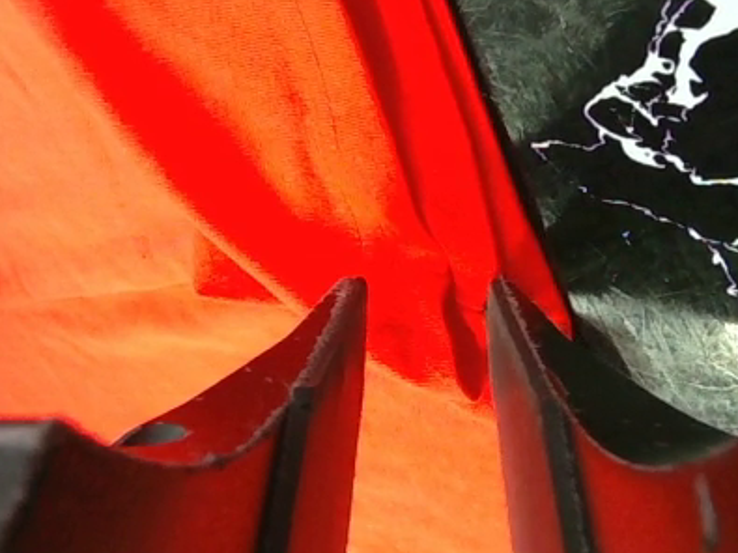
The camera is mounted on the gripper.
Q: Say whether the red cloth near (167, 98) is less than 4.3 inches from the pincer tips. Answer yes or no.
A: Yes.
